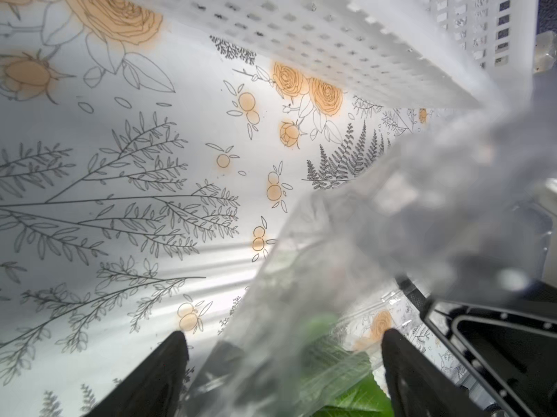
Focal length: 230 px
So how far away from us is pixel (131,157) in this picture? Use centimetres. Pixel (131,157) sits about 12.2 cm away.
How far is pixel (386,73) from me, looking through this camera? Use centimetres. Pixel (386,73) sits about 14.6 cm away.
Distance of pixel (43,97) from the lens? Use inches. The camera is 4.1 in from pixel (43,97).
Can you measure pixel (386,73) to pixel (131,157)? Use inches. Around 6.1 in.
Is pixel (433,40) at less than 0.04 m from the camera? No.
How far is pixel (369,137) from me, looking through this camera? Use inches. That's 9.3 in.
